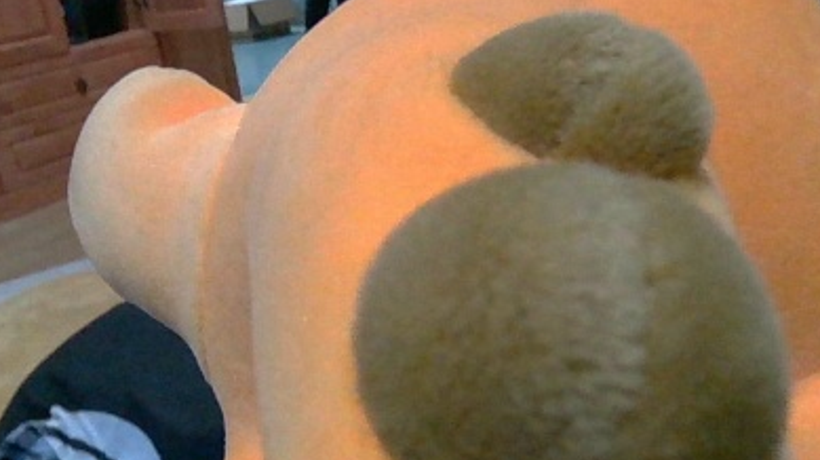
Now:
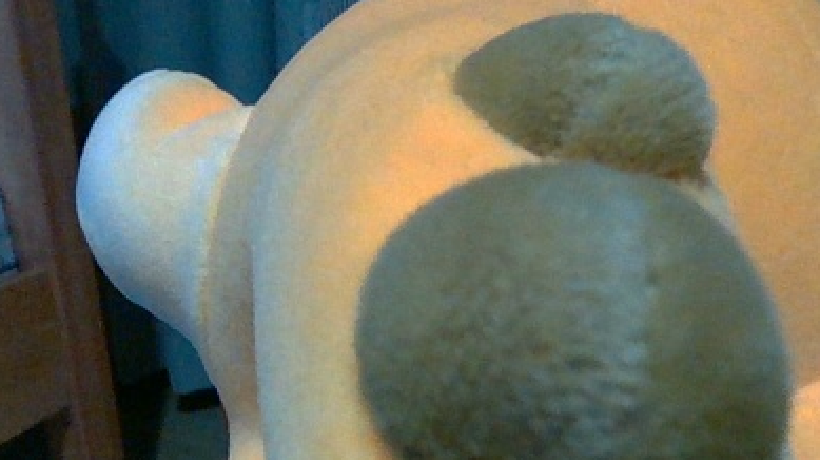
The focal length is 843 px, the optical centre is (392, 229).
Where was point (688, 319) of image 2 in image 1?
on the gripper
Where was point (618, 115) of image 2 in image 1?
moved
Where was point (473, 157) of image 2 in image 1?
moved
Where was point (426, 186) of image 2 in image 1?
moved
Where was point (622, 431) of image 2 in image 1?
on the gripper
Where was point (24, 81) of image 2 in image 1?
hidden
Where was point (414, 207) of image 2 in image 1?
moved
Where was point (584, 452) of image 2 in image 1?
on the gripper
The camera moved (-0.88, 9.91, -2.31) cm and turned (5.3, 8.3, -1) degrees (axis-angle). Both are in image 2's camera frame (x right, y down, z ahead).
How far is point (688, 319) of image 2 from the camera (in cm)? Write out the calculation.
In image 1: it moves with the camera, so can't triangulate
Depth by eye ≈ 5.7 cm
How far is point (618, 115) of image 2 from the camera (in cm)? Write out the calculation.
In image 1: it moved, so can't triangulate
Depth by eye ≈ 6.5 cm
